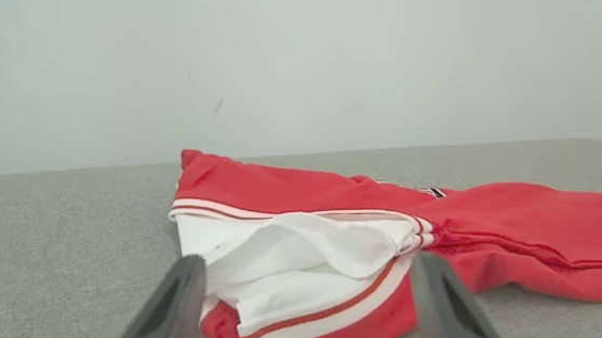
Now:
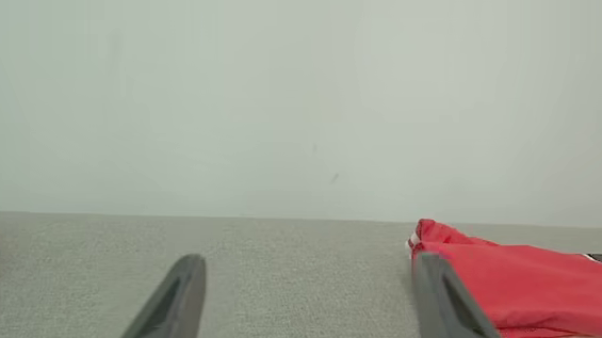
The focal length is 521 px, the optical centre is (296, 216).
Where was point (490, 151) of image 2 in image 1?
[375, 73]
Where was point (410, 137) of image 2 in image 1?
[290, 61]
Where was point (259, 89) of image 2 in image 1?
[110, 15]
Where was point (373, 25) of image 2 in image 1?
out of view
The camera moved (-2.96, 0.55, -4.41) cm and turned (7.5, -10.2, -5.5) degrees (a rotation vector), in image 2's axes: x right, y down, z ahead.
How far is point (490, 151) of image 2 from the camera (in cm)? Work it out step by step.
Match in image 1: (375, 73)
Lens distortion: small
With the camera's turn undone = (375, 73) rotated by (-7.5, 10.2, 5.5) degrees = (481, 152)
Disparity in x = 481 − 490 = -9 px, too small to triangulate
Estimated depth ≈ 69.9 cm
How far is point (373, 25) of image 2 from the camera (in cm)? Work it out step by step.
Match in image 1: out of view, so can't triangulate
Estimated depth ≈ 60.9 cm
